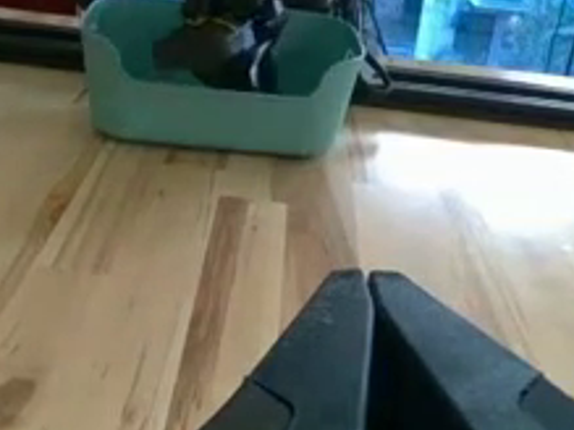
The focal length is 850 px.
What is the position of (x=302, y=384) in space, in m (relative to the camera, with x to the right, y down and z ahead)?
(0.001, 0.014, 0.074)

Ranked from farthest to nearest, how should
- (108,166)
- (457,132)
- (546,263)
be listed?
(457,132) → (108,166) → (546,263)

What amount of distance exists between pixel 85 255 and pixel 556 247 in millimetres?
291

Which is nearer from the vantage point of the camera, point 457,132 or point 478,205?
point 478,205

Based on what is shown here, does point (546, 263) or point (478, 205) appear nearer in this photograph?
point (546, 263)

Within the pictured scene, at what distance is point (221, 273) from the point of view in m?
0.463

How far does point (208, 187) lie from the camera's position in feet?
1.830

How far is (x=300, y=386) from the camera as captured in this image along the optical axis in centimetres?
7.3

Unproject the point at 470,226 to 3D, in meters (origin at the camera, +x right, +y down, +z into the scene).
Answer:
(0.119, 0.007, 0.553)

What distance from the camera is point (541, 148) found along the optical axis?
706 millimetres

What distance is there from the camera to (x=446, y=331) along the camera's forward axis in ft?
0.281

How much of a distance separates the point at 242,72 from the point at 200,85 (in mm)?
60

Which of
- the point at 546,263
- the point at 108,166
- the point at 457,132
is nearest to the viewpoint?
the point at 546,263

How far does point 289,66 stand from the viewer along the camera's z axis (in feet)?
2.263

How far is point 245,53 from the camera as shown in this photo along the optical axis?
1.882ft

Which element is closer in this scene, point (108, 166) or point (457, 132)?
point (108, 166)

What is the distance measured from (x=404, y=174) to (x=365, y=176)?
31mm

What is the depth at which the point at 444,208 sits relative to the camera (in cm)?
57.3

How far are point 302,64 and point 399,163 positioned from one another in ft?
0.397

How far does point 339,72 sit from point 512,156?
0.187 meters

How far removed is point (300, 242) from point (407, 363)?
42.3cm

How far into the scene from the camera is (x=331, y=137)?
605 mm

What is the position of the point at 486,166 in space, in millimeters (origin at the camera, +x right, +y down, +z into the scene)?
(154, -38, 653)
